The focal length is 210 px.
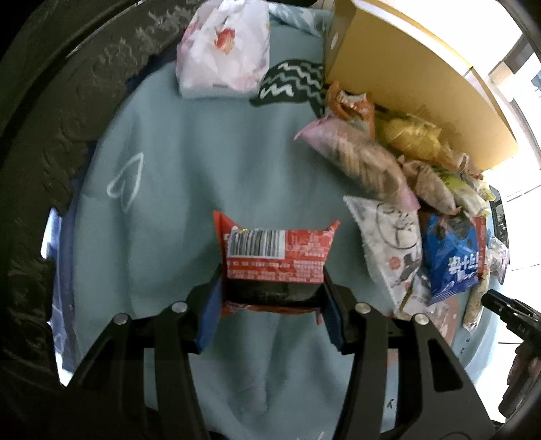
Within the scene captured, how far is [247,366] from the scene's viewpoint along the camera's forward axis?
0.391ft

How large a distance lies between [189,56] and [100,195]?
0.449 ft

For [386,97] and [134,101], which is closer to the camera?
[134,101]

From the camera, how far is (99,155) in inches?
4.67

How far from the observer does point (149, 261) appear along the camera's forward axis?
128 mm

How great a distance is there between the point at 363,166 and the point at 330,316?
10.2 centimetres

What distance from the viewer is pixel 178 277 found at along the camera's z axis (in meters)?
0.129

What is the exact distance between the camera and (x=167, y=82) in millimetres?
155

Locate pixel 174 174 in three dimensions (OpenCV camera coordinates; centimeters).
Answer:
(-7.3, -3.2, 14.8)

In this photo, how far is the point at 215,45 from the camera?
138 millimetres

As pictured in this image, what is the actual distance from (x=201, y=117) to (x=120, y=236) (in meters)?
0.121

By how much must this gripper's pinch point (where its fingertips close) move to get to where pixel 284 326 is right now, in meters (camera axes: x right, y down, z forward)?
(0.010, 0.041, 0.000)

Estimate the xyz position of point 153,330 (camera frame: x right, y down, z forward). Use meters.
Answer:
(-0.045, 0.044, 0.063)

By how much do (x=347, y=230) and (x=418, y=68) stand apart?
172 millimetres

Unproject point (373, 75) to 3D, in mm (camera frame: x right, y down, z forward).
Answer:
(101, -137, 150)

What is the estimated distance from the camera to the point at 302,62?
8.21 inches

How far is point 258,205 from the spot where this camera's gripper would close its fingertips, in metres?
0.048

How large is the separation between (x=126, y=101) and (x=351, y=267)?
0.233m

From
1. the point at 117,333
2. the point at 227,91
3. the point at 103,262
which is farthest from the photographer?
the point at 227,91

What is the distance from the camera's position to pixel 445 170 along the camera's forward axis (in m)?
0.172

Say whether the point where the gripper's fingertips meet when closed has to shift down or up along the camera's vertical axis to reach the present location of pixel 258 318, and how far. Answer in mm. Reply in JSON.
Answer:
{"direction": "down", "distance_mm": 34}

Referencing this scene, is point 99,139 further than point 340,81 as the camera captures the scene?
No

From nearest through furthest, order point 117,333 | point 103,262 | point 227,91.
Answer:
point 117,333
point 103,262
point 227,91

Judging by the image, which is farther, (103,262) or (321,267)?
(103,262)

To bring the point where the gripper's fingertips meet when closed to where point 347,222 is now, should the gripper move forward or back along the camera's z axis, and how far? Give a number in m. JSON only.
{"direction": "forward", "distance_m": 0.027}

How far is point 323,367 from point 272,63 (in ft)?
1.013

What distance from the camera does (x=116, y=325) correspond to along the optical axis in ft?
0.178
